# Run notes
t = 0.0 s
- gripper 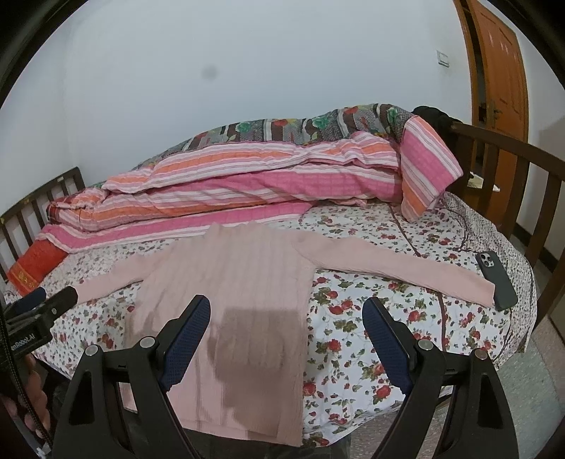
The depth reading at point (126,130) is 746 millimetres.
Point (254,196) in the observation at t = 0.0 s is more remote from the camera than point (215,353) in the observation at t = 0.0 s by 362 millimetres.
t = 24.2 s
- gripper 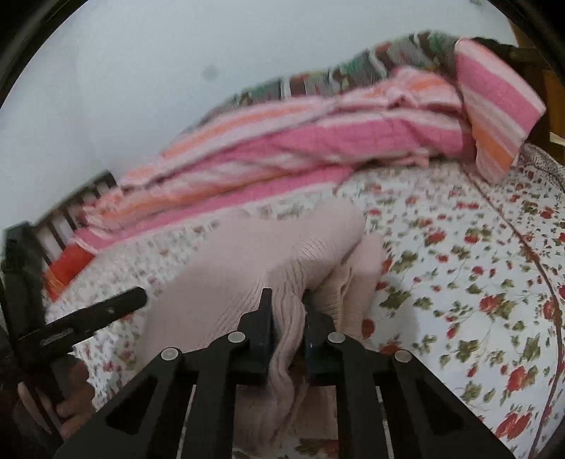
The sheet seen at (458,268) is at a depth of 154 millimetres.
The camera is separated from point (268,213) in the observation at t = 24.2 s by 418 millimetres.
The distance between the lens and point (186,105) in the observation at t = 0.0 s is 709 millimetres.
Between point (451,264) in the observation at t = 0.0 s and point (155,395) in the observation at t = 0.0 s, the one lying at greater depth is point (451,264) in the observation at t = 0.0 s.
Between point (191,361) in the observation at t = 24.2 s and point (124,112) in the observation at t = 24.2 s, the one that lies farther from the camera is point (124,112) in the observation at t = 24.2 s.
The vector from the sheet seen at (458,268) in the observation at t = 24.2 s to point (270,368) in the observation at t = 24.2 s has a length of 186 millimetres.
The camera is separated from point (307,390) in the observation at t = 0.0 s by 249 millimetres.
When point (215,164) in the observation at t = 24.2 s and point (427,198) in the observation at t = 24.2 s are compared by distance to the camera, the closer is point (427,198) in the observation at t = 24.2 s.
